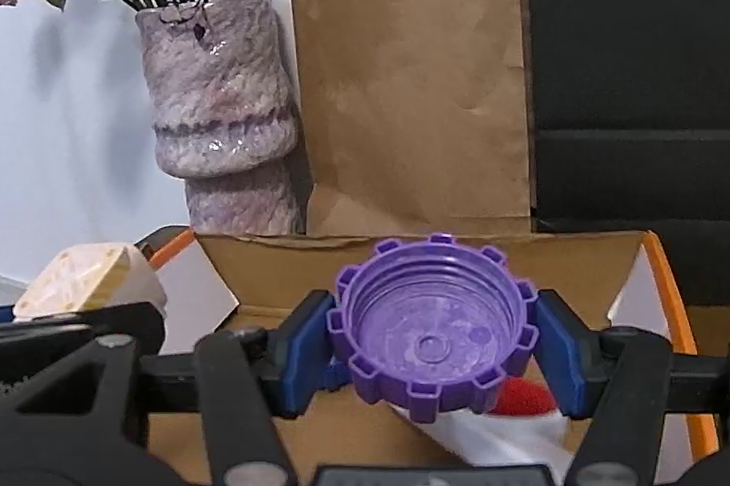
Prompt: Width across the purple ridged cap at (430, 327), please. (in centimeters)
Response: 5 cm

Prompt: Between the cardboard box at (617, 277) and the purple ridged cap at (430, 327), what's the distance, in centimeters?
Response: 26 cm

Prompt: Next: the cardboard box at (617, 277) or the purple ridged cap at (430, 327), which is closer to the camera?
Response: the purple ridged cap

